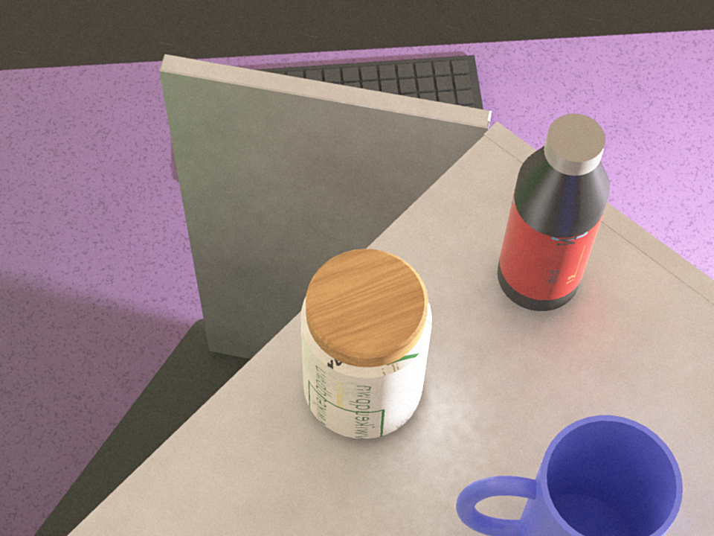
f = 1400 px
**Question:** In this picture, how far from the camera is the mug in millimetres? A rough figure will do.
**Answer:** 773

**Question:** I'm curious how wide the bottle is. Use millimetres. A rough figure will do.
**Answer:** 50

**Question:** depth of the bottle
Use millimetres. A rough figure will do.
**Answer:** 750

**Question:** What width must the gripper clear to close on the jar at pixel (364, 342) in millimetres? A rough figure will do.
**Answer:** 66

